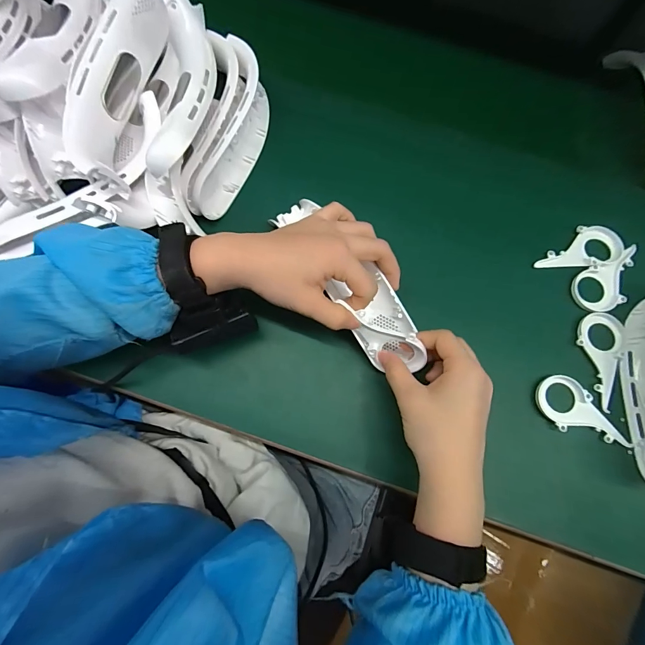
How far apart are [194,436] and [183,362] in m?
0.14

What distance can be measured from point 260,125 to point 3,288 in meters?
0.30

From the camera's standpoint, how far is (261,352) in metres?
0.34

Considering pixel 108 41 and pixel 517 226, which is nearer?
pixel 108 41

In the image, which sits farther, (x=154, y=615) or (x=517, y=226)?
(x=517, y=226)

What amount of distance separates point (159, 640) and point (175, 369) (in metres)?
0.22

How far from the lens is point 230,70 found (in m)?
0.36

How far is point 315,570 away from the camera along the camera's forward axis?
0.42 meters

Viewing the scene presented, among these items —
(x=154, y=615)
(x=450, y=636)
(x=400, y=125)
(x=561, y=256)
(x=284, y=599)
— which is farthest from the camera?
(x=400, y=125)

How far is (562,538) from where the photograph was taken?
0.31m

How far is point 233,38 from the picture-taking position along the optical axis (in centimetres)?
37.8

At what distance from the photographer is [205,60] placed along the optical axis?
13.91 inches

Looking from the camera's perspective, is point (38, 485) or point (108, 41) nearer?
point (38, 485)

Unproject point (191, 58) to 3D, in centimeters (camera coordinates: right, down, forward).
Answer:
(-13.3, -26.7, 35.6)

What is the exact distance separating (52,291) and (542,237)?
451 millimetres

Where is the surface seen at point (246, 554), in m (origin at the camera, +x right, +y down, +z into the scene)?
(-0.048, 0.148, 0.225)

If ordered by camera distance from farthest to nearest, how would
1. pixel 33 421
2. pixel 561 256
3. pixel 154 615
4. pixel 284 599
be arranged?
1. pixel 561 256
2. pixel 284 599
3. pixel 33 421
4. pixel 154 615

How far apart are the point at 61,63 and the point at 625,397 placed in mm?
604

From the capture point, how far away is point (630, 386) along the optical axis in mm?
343

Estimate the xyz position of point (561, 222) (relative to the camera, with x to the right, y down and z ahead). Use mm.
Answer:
(256, -108, 379)

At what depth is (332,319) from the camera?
0.28 metres

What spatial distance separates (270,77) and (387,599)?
521mm

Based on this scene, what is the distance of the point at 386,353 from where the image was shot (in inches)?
12.29
